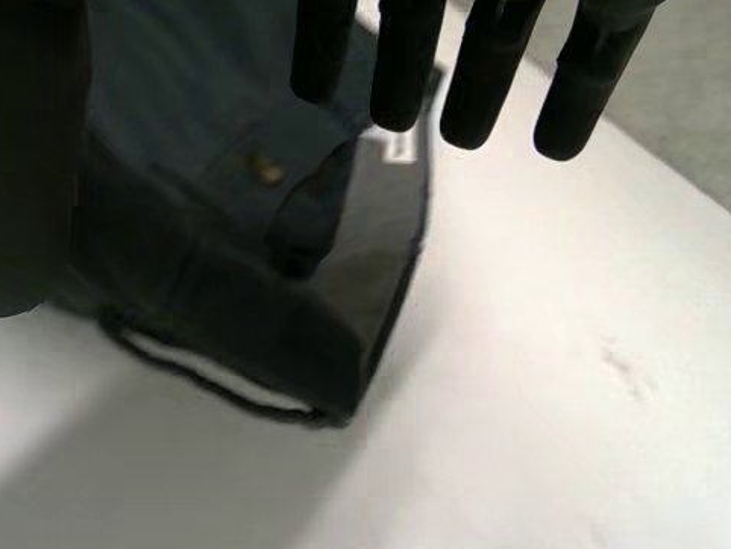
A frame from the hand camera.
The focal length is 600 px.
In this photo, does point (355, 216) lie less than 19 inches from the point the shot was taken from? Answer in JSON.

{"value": true}

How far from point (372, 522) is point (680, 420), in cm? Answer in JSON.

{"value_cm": 21.6}

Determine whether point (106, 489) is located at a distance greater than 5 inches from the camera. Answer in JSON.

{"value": true}

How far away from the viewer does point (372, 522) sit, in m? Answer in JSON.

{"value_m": 0.211}

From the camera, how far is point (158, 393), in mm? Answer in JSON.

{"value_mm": 201}

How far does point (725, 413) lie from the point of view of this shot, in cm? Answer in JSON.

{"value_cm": 37.2}

